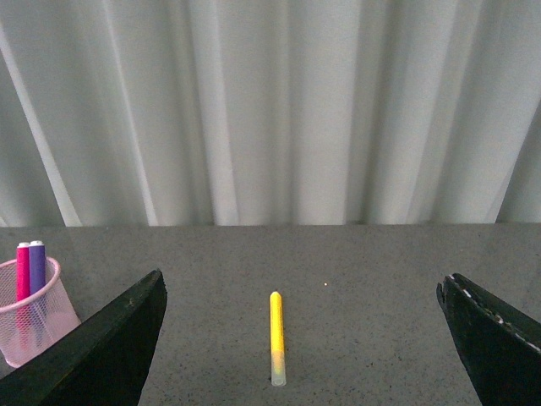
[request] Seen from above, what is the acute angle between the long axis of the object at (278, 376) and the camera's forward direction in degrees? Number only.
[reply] 1
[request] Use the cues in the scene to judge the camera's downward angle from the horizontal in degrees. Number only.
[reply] 28
